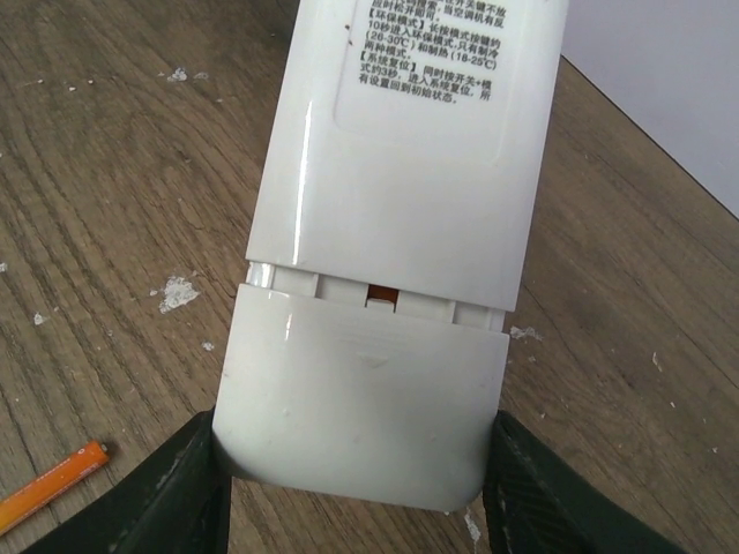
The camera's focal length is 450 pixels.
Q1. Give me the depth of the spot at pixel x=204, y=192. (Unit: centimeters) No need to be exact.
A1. 26cm

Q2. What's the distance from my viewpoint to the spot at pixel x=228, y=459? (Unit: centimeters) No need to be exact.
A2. 8cm

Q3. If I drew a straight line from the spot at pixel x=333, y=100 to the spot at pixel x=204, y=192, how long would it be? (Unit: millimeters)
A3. 197mm

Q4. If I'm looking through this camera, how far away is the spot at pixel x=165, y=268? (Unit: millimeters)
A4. 229mm

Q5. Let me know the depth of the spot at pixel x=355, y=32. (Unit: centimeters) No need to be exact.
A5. 8cm

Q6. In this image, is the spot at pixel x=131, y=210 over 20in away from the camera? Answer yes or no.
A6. No

